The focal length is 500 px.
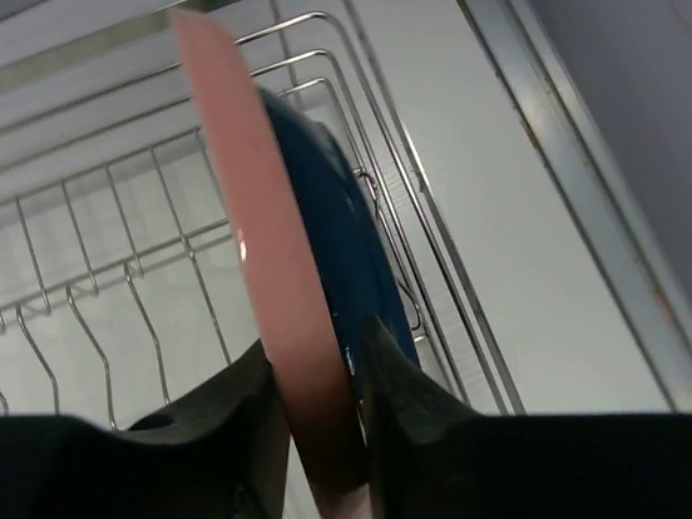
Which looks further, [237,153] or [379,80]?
[379,80]

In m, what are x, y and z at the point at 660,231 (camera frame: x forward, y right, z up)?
(0.330, 0.211, 0.019)

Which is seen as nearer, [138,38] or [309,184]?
[309,184]

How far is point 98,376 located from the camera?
0.316 meters

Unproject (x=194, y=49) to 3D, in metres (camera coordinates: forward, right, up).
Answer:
(0.113, -0.034, 0.048)

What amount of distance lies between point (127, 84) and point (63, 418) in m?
0.346

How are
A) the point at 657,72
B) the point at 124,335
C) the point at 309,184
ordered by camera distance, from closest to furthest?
1. the point at 309,184
2. the point at 657,72
3. the point at 124,335

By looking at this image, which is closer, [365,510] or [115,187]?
[365,510]

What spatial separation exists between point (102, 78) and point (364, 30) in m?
0.181

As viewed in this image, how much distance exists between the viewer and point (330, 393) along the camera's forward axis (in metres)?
0.107

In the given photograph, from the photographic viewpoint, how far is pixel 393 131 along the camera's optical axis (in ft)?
1.095

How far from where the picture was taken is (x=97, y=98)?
333 mm

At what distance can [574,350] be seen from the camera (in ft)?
1.055

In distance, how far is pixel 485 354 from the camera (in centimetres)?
32.1

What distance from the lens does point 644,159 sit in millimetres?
318

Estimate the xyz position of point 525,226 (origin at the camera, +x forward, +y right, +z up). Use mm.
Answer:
(329, 120, 22)

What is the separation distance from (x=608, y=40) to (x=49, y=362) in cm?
40.9

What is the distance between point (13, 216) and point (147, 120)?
0.108 metres

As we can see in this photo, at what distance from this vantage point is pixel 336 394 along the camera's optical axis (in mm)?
107

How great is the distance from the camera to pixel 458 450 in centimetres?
3.9

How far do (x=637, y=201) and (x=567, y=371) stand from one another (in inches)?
5.03

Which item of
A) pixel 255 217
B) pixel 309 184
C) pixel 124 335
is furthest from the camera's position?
pixel 124 335

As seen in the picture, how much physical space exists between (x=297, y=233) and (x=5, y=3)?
0.368 meters
